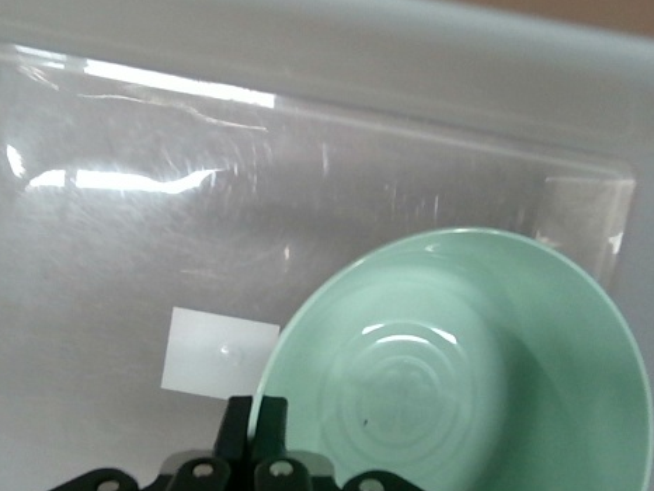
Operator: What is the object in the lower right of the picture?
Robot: A light green bowl
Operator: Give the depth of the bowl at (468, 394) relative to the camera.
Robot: roughly 19.6 cm
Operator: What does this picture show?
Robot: A black gripper holds the rim of a light green bowl over a shiny, clear or greyish plastic surface with a white rectangular patch on it.
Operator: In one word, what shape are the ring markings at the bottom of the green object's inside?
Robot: Circular
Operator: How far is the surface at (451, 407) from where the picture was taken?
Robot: roughly 19.7 cm
